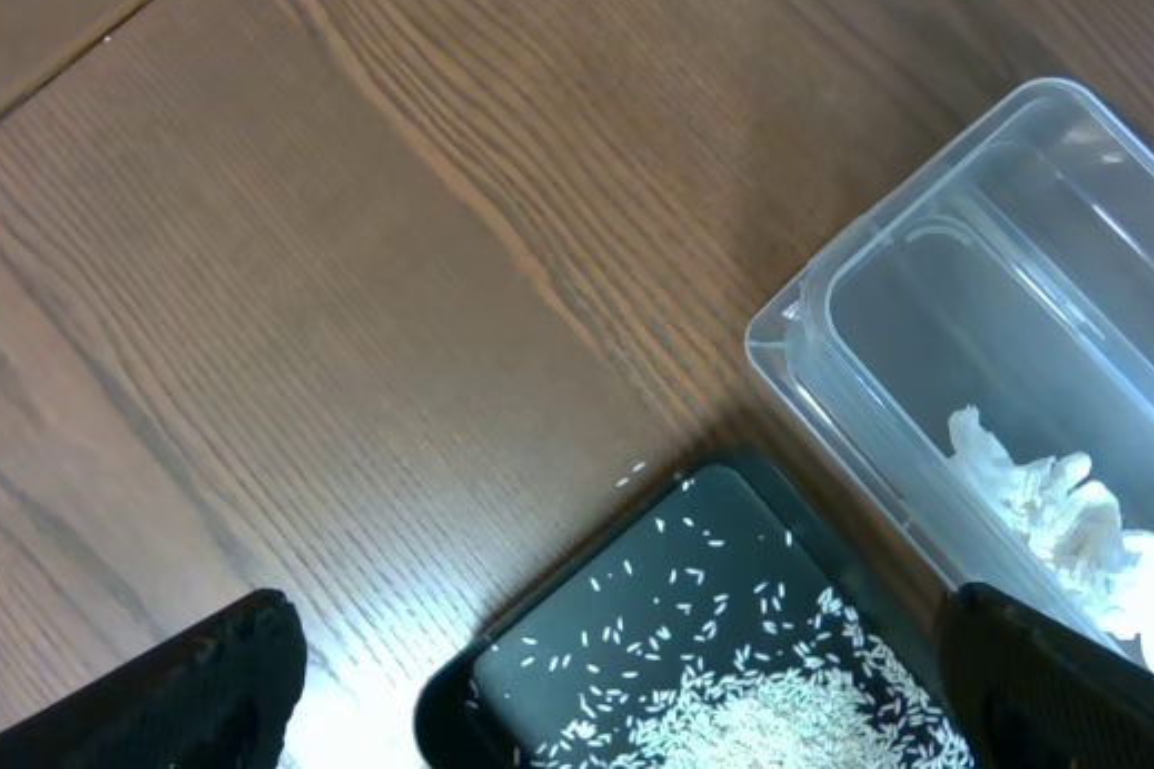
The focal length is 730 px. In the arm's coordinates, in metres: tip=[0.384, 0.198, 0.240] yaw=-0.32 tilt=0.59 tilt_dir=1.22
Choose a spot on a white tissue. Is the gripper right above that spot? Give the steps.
White tissue: at (1146, 578)
Spot straight below the gripper: (600, 509)
Offset right in the image ~ 0.227 m
Offset up in the image ~ -0.024 m
Image right, in the arm's axes = (cos(yaw), sin(yaw)) = (cos(-0.32), sin(-0.32)) = (0.949, -0.315)
Image up, in the arm's axes = (-sin(yaw), cos(yaw)) = (0.315, 0.949)
Move = offset right * image right + offset up * image up = 0.227 * (0.949, -0.315) + (-0.024) * (0.315, 0.949) = (0.208, -0.094) m
New position = tip + move = (0.384, 0.198) + (0.208, -0.094) = (0.592, 0.104) m
Distance to move = sqrt(0.208**2 + (-0.094)**2) = 0.228 m
Lined up (within 0.02 m)? 0.228 >= 0.02, so no
